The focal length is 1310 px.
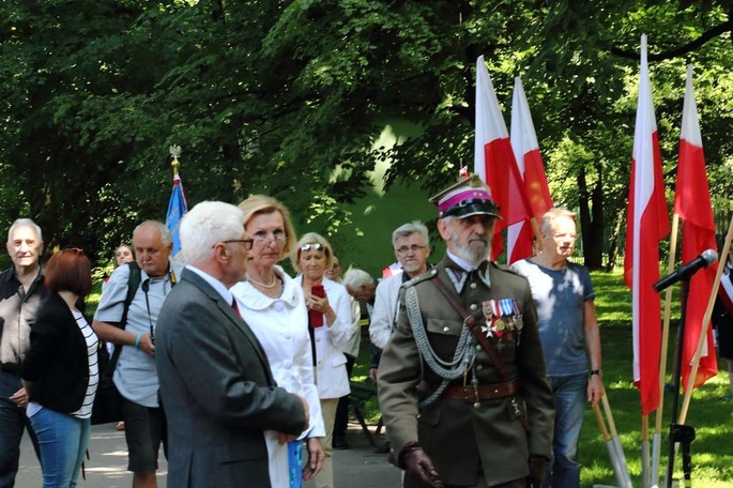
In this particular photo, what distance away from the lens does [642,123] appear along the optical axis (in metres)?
8.71

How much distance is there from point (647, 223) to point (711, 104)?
16.7 metres

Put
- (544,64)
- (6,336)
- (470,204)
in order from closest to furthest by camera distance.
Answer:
(470,204), (6,336), (544,64)

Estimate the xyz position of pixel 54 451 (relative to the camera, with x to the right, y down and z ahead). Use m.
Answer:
(-1.67, 1.10, 6.99)

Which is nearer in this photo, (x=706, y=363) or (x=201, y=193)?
(x=706, y=363)

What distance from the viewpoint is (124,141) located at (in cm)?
1985

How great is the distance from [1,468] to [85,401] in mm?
887

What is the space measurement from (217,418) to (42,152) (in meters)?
21.7

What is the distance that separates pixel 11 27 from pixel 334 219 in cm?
986

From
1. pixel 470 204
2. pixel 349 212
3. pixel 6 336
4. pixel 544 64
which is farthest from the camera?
pixel 349 212

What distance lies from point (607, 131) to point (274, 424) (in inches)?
692

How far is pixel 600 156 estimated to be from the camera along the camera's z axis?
27.2m

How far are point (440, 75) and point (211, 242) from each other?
13508 millimetres

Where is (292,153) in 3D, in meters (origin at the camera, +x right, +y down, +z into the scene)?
(-0.97, -1.19, 17.32)

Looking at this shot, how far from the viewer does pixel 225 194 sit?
1935 cm

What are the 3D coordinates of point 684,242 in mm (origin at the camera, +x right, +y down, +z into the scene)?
(2123, -11, 8759)

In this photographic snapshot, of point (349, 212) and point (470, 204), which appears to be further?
point (349, 212)

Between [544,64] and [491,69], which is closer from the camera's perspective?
[544,64]

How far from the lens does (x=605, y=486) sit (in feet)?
29.8

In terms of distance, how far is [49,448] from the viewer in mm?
6991

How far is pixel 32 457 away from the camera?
12.0 meters

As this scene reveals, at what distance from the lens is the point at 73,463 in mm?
7068

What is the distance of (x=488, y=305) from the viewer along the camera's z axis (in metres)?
5.65
